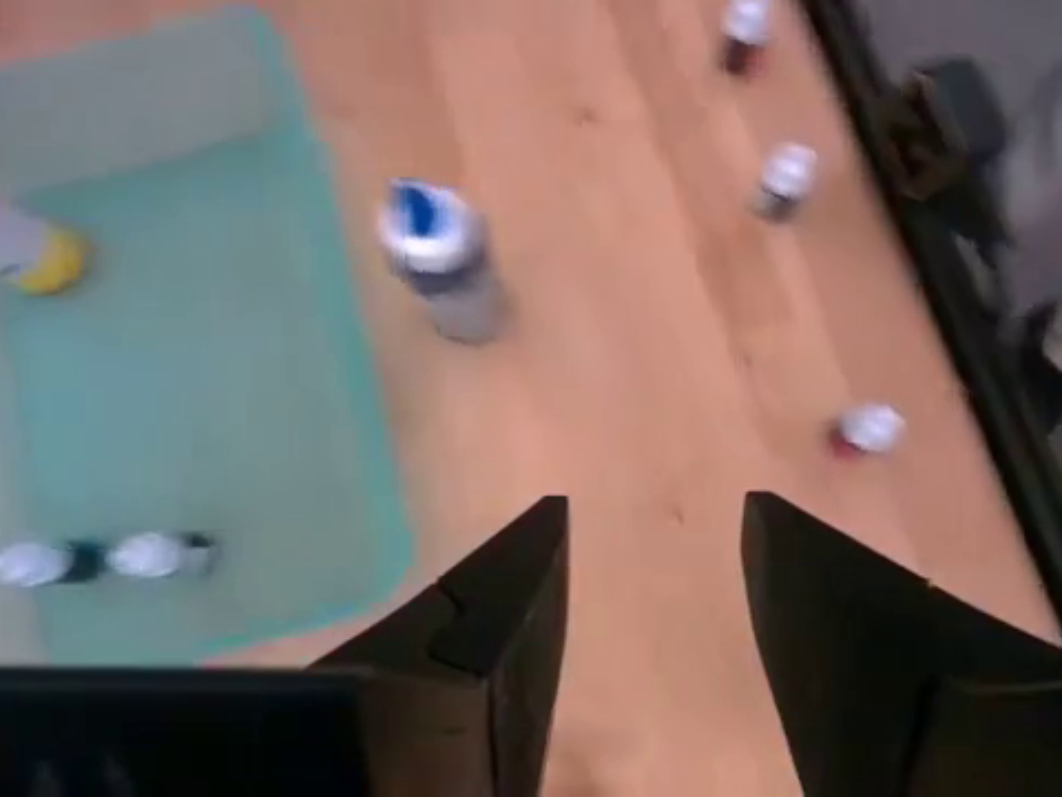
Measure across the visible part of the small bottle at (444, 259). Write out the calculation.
Real size ≈ 3.2 cm
Edges: (401, 277), (485, 243)
Size in the image = √((485 − 401)² + (277 − 243)²) = 91 px
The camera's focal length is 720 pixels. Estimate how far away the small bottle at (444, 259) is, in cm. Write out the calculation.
Depth = focal length × real size / size in the image = 720 × 3.2 / 91 = 25.3 cm
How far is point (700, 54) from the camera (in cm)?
36.7
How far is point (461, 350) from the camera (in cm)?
33.4
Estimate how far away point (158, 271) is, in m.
0.341
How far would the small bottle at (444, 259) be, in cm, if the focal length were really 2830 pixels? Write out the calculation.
Depth = focal length × real size / size in the image = 2830 × 3.2 / 91 = 99.5 cm
